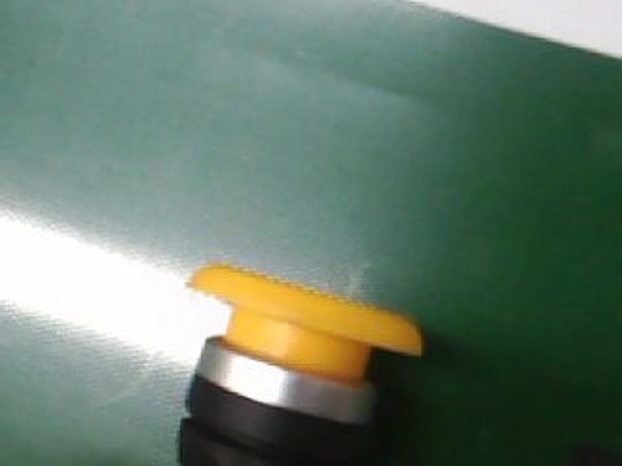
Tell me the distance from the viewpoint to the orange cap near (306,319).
Around 142 millimetres
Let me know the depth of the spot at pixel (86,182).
Around 181 millimetres
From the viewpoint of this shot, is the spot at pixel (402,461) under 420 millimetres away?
Yes
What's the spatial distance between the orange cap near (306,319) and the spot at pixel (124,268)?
Around 51 millimetres
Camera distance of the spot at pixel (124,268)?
Around 178 millimetres
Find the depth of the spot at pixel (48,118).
Around 183 millimetres
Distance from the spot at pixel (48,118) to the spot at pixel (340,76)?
Around 58 millimetres
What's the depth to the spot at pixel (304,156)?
Around 180 millimetres
